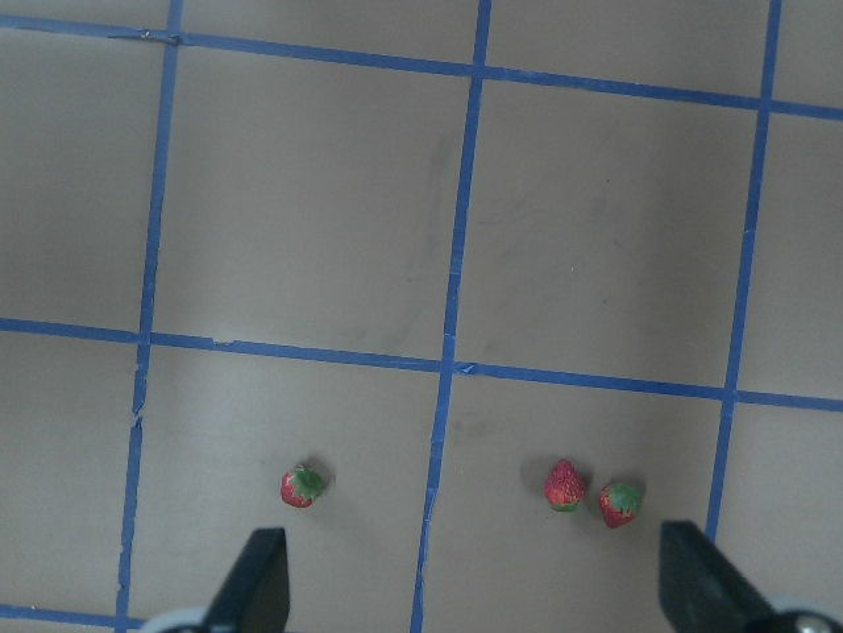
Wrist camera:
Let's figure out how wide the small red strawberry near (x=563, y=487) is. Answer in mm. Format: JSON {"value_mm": 33}
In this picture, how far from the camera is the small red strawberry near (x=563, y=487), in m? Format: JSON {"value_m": 0.482}
